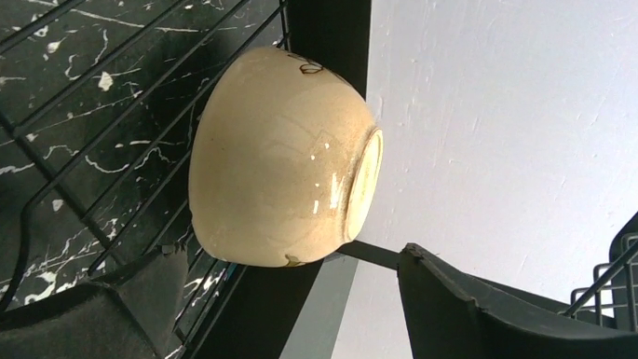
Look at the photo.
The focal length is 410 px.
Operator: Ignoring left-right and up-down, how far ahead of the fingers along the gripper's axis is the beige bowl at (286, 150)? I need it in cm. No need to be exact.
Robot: It's 4 centimetres.
